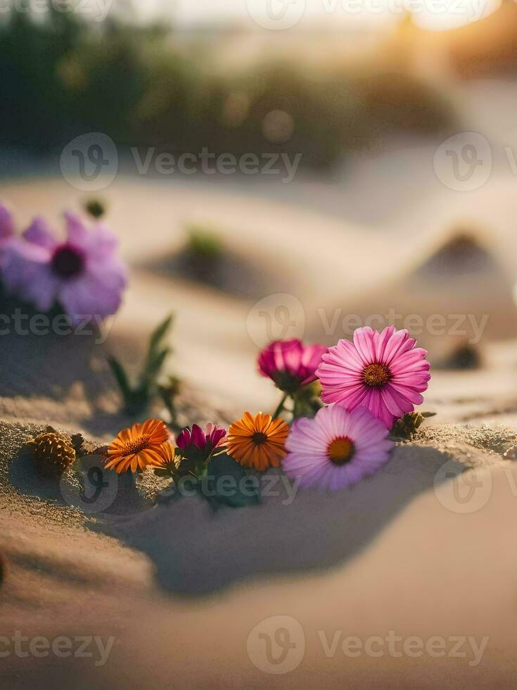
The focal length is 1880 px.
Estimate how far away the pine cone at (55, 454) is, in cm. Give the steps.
Opposite edges: (53, 430), (53, 478)
Physical size ≈ 2.6 cm
Size in the image = 478 − 430 = 48 px
Depth = focal length × physical size ÷ size in the image = 1880 × 2.6 ÷ 48 = 101.8 cm
